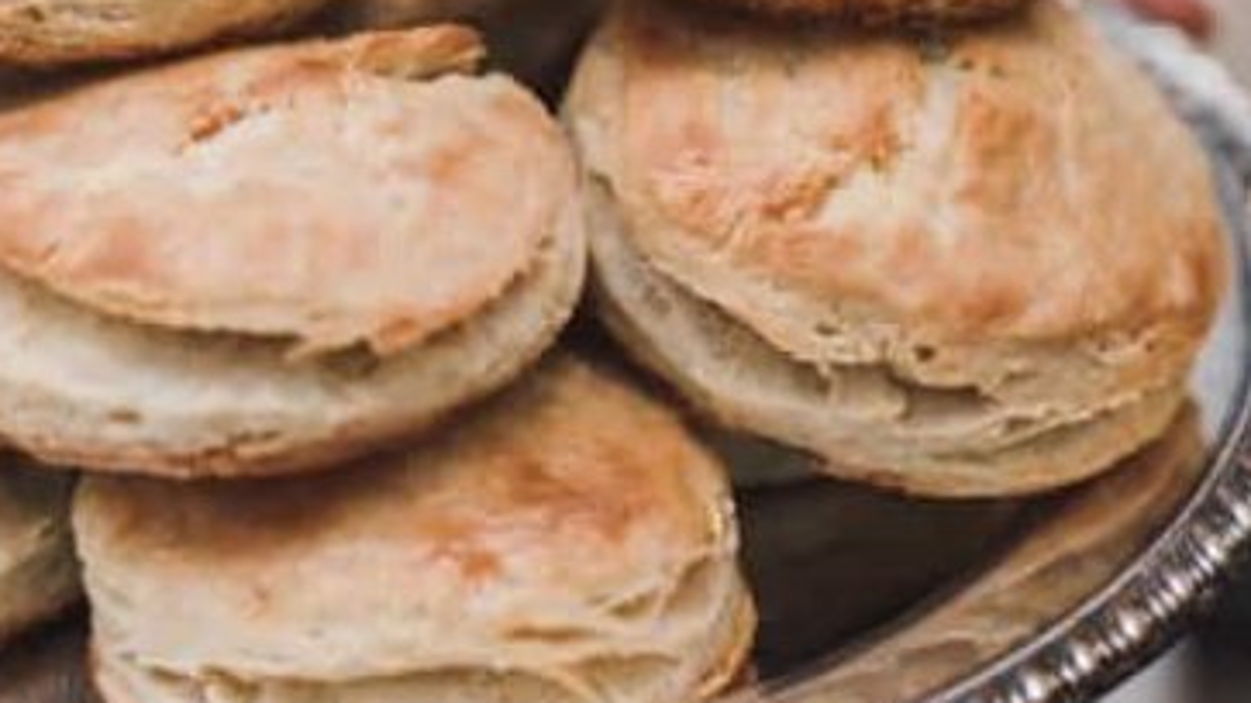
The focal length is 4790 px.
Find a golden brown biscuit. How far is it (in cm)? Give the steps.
Position in the image: (425, 591)
Edges: (94, 653), (735, 542)
Size in the image = √((735 − 94)² + (653 − 542)²) = 651 px
True size ≈ 6.7 cm
Distance = focal length × true size / size in the image = 4790 × 6.7 / 651 = 49.3 cm
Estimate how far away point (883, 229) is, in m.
0.510
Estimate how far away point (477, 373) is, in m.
0.494
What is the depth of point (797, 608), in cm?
51.3
